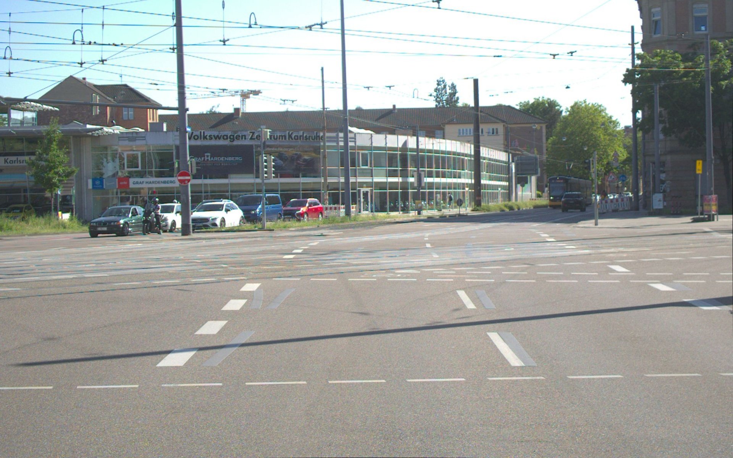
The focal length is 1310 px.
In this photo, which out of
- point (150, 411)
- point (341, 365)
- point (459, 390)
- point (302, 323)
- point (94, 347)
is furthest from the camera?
point (302, 323)

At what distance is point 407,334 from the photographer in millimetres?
15182

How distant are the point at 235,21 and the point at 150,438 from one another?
2169cm

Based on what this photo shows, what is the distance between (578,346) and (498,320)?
8.93 feet

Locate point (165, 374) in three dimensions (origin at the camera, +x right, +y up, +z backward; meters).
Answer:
(-1.79, -1.35, -11.84)

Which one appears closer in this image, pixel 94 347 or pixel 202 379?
pixel 202 379

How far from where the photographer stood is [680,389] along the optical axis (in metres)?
10.9

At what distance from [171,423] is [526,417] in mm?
2539

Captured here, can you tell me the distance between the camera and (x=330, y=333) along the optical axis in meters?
15.3

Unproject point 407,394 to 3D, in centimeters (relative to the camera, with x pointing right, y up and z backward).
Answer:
(35, -136, -1047)

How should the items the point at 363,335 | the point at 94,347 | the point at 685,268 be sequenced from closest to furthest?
the point at 94,347 < the point at 363,335 < the point at 685,268

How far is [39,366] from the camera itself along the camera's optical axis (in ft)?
40.7

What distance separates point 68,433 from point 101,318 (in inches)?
331

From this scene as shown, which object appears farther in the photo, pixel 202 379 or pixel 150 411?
pixel 202 379

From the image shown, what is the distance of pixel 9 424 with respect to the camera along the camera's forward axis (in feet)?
29.8

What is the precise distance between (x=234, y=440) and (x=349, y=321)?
26.9 ft

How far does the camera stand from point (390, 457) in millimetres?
7943

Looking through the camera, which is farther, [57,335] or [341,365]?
[57,335]

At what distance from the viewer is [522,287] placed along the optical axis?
72.1 ft

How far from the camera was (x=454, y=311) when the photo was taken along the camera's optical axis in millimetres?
17853

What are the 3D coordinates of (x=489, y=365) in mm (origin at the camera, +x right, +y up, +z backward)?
(1188, -1331, -12427)

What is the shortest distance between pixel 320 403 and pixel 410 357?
10.0 feet

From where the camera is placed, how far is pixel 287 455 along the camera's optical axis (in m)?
8.04
